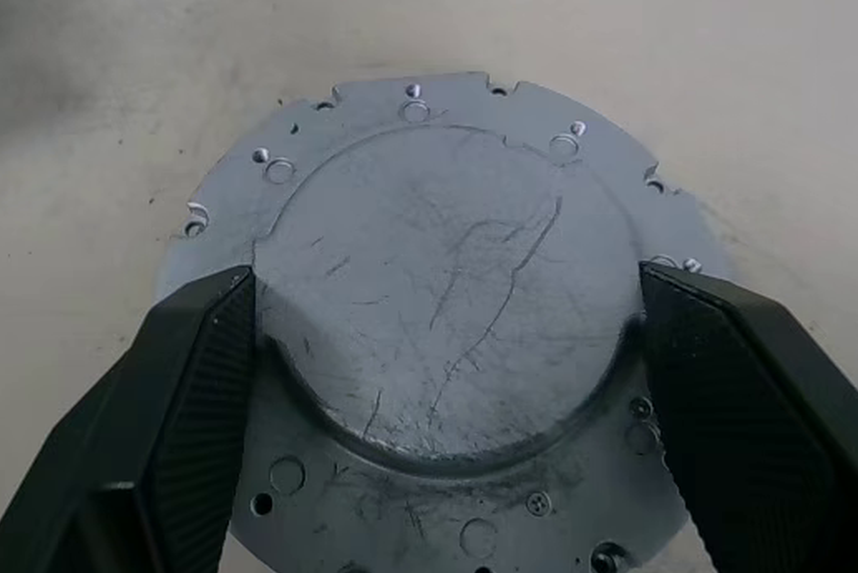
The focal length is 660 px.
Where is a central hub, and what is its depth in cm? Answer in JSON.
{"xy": [445, 268], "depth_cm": 9.7}
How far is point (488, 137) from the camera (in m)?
0.109
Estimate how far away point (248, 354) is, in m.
0.091
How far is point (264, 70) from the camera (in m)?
0.172
